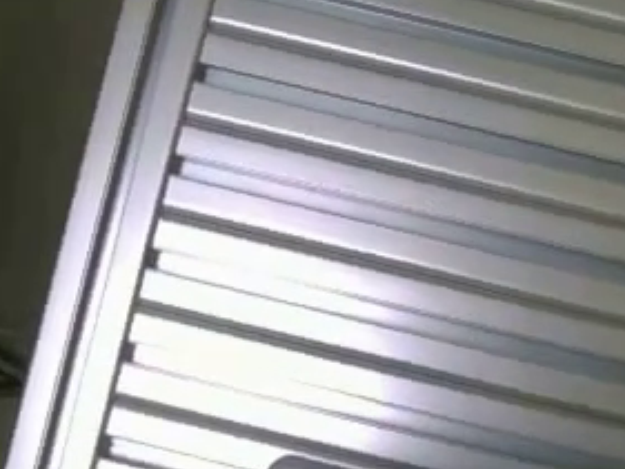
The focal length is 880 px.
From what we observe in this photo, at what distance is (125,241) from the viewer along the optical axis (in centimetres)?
36.8

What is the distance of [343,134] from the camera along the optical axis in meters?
0.37

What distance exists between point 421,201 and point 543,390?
0.09 meters

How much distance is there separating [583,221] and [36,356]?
0.751 ft

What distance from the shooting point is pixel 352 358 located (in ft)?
1.17

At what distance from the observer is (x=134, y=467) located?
35.2 centimetres

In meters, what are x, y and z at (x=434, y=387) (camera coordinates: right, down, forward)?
(0.050, 0.062, 0.349)

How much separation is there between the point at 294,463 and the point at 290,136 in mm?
135

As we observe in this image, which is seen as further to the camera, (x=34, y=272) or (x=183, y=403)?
(x=34, y=272)

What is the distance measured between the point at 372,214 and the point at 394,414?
83mm

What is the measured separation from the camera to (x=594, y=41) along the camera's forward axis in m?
0.37

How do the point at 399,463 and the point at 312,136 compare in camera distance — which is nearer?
the point at 399,463

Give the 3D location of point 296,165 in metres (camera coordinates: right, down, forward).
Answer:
(-0.006, -0.027, 0.369)

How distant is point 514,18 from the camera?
37.5cm

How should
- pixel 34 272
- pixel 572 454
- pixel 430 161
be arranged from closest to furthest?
pixel 572 454, pixel 430 161, pixel 34 272

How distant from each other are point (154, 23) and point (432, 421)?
204 millimetres

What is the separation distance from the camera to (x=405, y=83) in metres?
0.37

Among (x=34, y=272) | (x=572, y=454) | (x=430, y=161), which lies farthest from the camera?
(x=34, y=272)

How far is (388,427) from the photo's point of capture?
349 mm

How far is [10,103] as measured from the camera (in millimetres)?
1264

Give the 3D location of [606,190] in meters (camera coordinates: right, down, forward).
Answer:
(0.120, -0.018, 0.359)

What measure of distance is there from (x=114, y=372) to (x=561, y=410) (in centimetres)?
18.4
